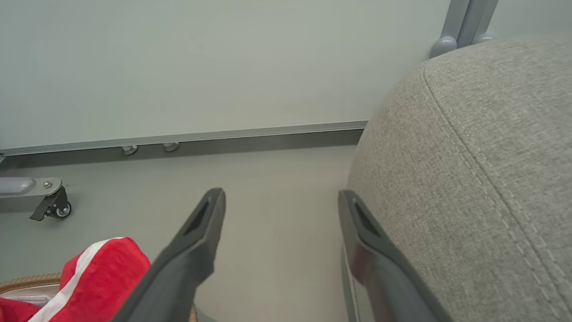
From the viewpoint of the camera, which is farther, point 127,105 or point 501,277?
point 127,105

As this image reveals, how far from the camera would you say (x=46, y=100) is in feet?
1.732

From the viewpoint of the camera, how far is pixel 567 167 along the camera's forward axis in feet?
0.431

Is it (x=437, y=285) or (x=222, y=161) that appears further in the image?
(x=222, y=161)

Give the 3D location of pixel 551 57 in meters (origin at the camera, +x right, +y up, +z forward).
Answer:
(0.172, 0.067, 0.188)

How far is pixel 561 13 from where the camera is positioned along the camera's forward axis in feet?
1.497

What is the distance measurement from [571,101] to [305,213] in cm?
41.2

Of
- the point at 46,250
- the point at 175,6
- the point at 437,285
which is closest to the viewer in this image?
the point at 437,285

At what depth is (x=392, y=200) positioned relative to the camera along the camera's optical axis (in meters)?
0.202

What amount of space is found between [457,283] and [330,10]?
0.424 m

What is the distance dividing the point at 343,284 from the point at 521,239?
1.123 ft

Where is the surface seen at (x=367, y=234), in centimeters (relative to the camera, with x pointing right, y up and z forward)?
(2.4, -2.2, 8.4)

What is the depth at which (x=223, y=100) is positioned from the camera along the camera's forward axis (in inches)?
21.50

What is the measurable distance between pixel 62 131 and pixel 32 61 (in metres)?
0.160

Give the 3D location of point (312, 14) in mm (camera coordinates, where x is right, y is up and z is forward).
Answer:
(40, 226, 449)

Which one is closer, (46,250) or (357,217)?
(357,217)

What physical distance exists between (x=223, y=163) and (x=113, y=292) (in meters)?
0.392

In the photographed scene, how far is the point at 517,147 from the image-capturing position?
150mm

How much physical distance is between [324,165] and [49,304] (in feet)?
1.629

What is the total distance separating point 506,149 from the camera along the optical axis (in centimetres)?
15.2

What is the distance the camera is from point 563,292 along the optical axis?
0.106 meters

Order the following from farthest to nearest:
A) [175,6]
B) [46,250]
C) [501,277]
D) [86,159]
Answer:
1. [86,159]
2. [46,250]
3. [175,6]
4. [501,277]

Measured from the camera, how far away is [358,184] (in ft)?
0.895
